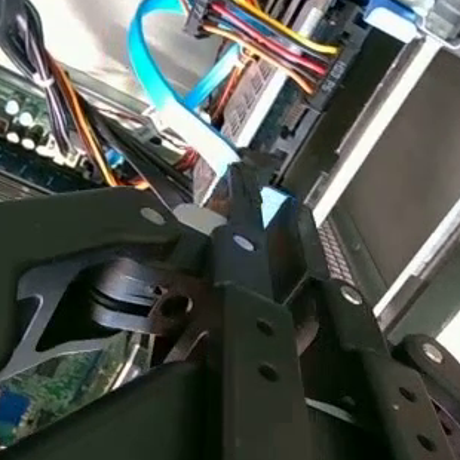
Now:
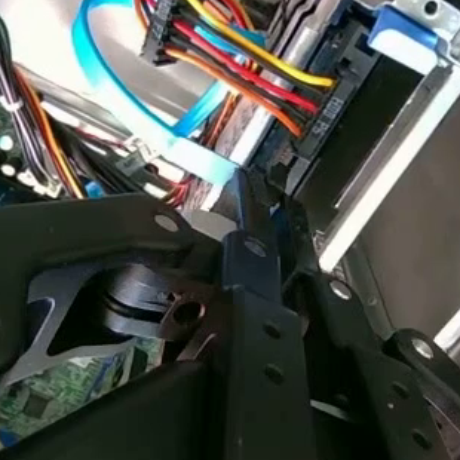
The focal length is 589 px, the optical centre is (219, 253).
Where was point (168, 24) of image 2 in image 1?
[207, 6]
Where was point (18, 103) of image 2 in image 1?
[50, 80]
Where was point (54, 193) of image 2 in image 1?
[72, 163]
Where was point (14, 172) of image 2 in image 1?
[33, 146]
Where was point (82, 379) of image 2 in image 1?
hidden
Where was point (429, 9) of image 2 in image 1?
out of view
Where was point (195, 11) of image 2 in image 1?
out of view
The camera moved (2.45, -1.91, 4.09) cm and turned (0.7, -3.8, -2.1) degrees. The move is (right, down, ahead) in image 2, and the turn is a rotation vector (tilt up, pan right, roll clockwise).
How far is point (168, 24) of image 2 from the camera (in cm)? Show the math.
In image 1: (207, 6)
Lens distortion: small
Corrected for the turn = (207, 6) rotated by (-0.7, 3.8, 2.1) degrees = (255, 15)
Parallax in x = 255 - 168 = 87 px
Pixels from centre = 255 - 219 = 36 px
Depth = (focal length · move right - pixels from centre · move ahead) / parallax = (589 · 2.45 - 36 · 4.09) / 87 = (1443.05 - 147.24) / 87 = 1295.81 / 87 = 14.9 cm
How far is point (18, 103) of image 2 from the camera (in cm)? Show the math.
In image 1: (50, 80)
Lens distortion: small
Corrected for the turn = (50, 80) rotated by (-0.7, 3.8, 2.1) degrees = (98, 85)
Parallax in x = 98 - 18 = 80 px
Pixels from centre = 98 - 219 = -121 px
Depth = (focal length · move right - pixels from centre · move ahead) / parallax = (589 · 2.45 - (-121) · 4.09) / 80 = (1443.05 - (-494.89)) / 80 = 1937.94 / 80 = 24.2 cm
